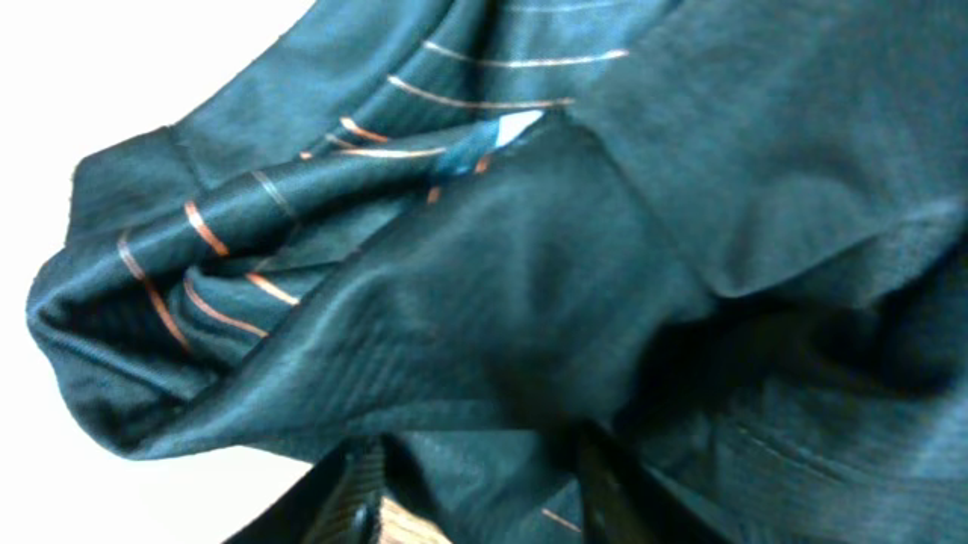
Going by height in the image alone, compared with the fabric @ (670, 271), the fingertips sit lower.
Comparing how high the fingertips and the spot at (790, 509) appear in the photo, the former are higher.
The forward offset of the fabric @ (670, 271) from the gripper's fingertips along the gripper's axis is 0.6 inches.
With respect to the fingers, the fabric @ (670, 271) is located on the right.
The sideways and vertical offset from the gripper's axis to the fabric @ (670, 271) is 1.5 inches to the right and 1.2 inches up.
